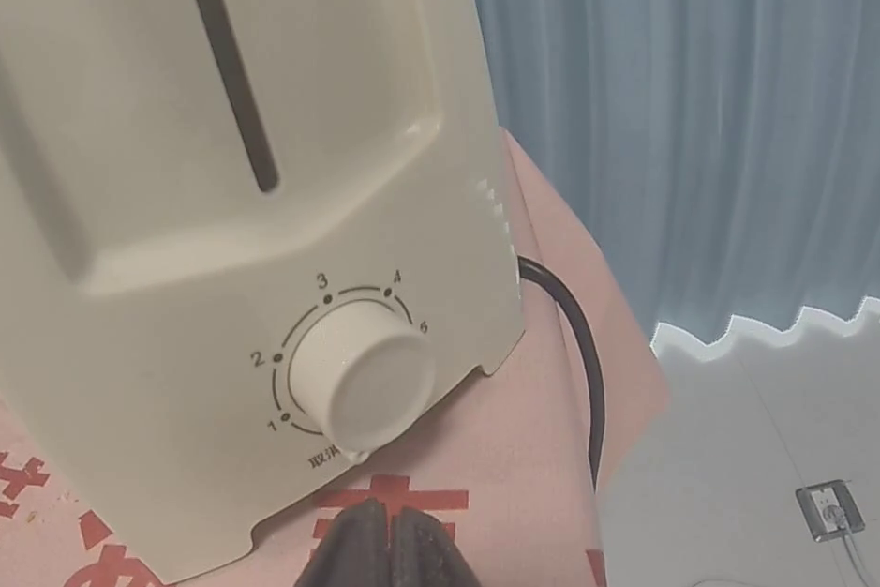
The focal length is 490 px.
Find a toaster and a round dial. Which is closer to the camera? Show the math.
Toaster: at (151, 87), depth ≈ 7.0 cm
Round dial: at (372, 375), depth ≈ 9.1 cm
Depths: 7.0 < 9.1
Answer: toaster
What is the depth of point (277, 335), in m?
0.090
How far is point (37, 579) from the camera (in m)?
0.104
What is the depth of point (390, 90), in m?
0.097
